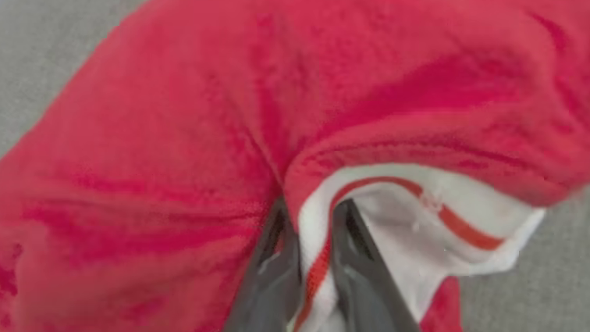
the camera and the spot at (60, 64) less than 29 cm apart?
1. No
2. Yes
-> 2
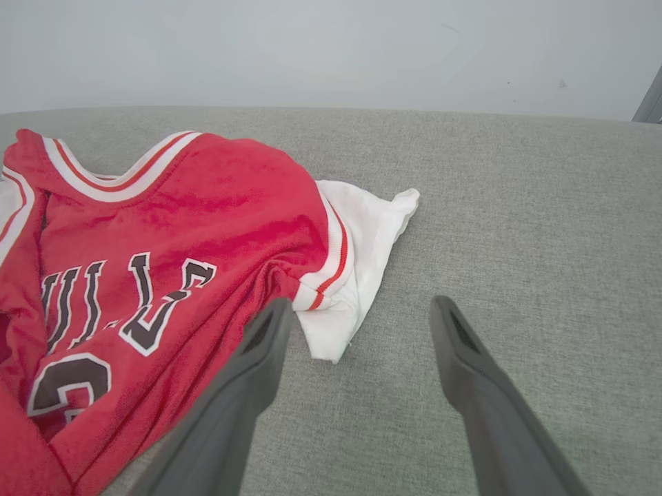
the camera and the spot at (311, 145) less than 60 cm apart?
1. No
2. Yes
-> 2
